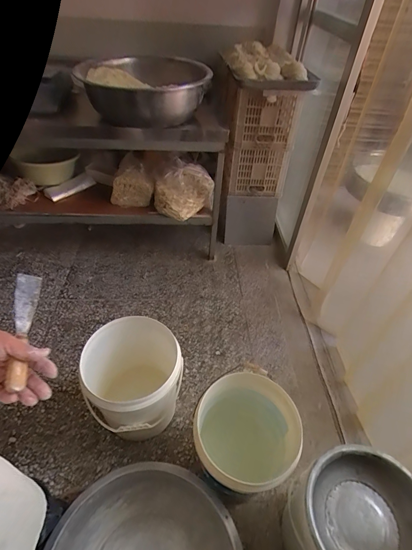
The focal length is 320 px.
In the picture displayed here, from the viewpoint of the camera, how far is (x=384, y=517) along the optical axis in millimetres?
797

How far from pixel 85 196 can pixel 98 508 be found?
1.40m

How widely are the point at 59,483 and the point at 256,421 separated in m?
0.73

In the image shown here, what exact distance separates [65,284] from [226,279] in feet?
2.90

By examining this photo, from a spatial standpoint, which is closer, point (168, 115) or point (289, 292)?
point (168, 115)

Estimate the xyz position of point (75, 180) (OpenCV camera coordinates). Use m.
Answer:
(-0.714, -0.518, 1.735)

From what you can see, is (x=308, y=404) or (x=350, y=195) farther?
(x=350, y=195)

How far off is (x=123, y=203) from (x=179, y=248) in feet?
1.75

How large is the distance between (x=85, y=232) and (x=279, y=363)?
1424 millimetres

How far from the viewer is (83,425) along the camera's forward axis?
1211 millimetres

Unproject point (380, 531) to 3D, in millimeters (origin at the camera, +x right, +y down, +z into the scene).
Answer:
(433, 635, 783)

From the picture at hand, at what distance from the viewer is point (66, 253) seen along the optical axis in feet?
6.25

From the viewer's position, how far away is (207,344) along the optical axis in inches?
58.45

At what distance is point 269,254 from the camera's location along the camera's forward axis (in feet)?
6.25

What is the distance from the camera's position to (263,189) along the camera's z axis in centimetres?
188.7

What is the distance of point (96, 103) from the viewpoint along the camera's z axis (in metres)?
1.26

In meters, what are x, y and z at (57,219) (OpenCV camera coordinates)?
(-0.760, -0.285, 1.614)

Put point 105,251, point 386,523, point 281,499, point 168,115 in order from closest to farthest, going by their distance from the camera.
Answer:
point 386,523
point 281,499
point 168,115
point 105,251

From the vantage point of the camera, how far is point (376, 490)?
83.3 cm

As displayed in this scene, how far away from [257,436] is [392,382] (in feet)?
1.96

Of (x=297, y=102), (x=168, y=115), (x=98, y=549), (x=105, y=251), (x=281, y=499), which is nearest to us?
(x=98, y=549)

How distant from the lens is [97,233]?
204.5cm

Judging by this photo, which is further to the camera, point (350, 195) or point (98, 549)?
point (350, 195)
